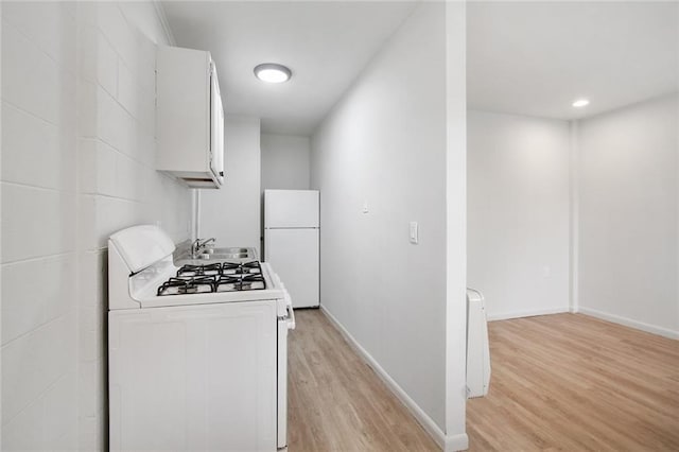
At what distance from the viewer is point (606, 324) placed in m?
3.79

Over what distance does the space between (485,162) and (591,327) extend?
2158mm

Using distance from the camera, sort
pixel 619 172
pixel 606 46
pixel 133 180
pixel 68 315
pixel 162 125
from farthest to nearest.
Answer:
pixel 619 172 → pixel 606 46 → pixel 162 125 → pixel 133 180 → pixel 68 315

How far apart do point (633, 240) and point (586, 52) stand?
7.47 ft

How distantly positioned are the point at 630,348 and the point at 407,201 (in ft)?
9.08

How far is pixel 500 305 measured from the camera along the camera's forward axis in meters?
3.99

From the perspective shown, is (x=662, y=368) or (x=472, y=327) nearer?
(x=472, y=327)

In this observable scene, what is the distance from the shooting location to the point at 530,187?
4.07 m

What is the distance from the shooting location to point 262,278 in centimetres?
164

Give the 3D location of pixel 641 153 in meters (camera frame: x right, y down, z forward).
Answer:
(3.21, -0.77, 3.56)

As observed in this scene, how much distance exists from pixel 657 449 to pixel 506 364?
1.04 meters

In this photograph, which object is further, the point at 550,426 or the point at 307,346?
the point at 307,346

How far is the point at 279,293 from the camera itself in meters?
1.42

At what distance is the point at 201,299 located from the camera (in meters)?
1.33

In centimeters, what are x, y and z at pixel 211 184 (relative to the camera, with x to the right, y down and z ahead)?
(-105, -34, 275)

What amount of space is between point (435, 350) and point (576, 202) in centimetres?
360

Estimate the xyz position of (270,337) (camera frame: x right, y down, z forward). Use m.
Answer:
(-0.29, 0.47, 1.39)

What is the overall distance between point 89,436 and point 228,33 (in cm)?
231

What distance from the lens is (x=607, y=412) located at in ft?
6.79

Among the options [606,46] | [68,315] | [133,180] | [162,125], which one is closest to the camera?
[68,315]

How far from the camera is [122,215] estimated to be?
142 cm

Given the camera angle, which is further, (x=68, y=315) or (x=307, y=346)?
(x=307, y=346)

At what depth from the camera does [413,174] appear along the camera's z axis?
204 centimetres
